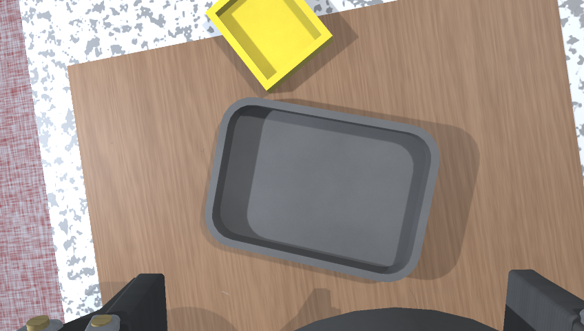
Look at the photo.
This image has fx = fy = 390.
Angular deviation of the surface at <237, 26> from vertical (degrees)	90
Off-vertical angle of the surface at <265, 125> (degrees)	90
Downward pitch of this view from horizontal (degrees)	82
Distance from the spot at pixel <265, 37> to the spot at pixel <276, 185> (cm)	10.5
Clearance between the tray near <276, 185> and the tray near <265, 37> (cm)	0.6
